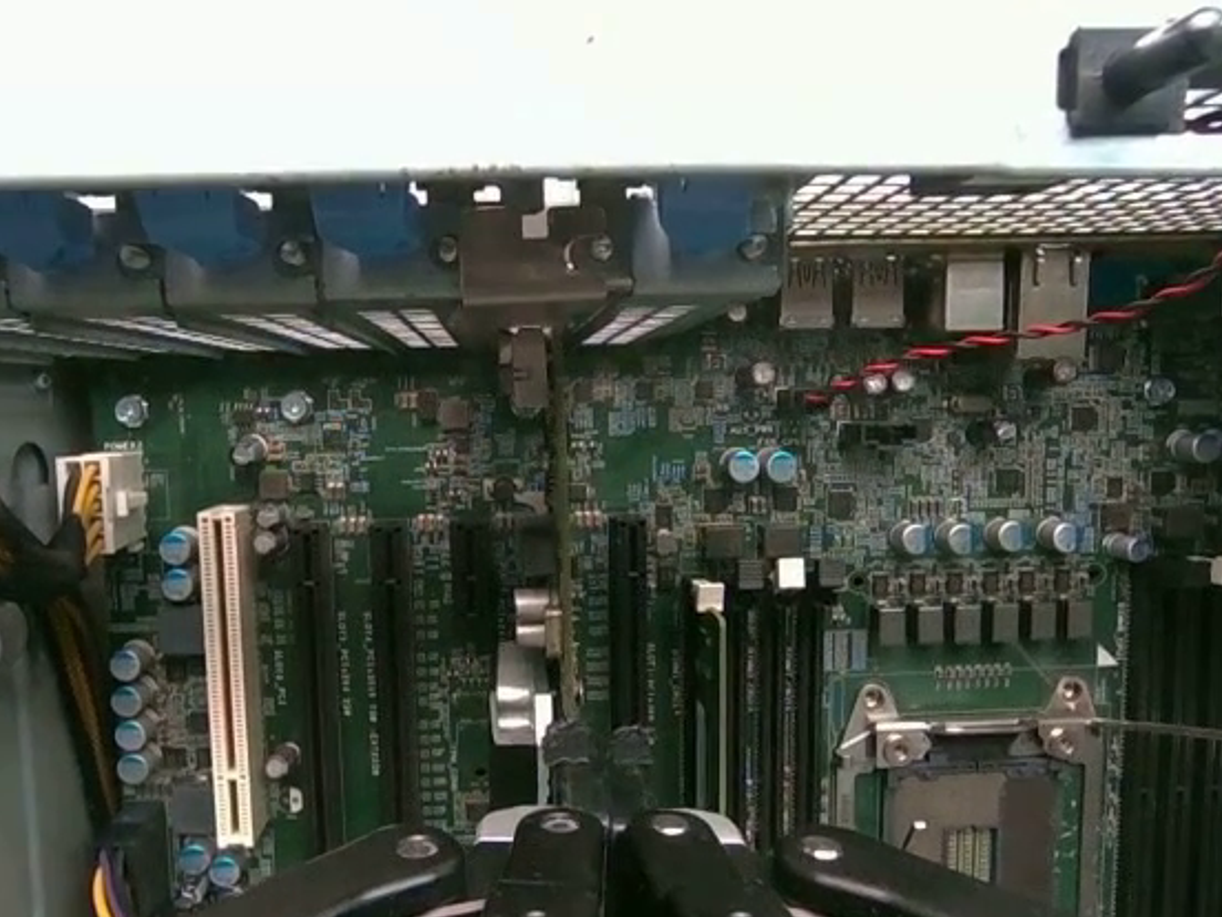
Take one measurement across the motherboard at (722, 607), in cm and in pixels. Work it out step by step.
Real size: about 27.6 cm
Opposite edges: (112, 597), (1133, 614)
Apparent size = sqrt((1133 - 112)^2 + (614 - 597)^2) = 1021 px
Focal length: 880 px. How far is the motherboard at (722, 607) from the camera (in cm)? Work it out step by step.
Depth = focal length * real size / apparent size = 880 * 27.6 / 1021 = 23.8 cm
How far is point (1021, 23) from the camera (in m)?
0.076
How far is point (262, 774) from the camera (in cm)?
22.8
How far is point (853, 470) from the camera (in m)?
0.231
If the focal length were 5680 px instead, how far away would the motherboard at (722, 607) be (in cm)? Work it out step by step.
Depth = focal length * real size / apparent size = 5680 * 27.6 / 1021 = 153.5 cm
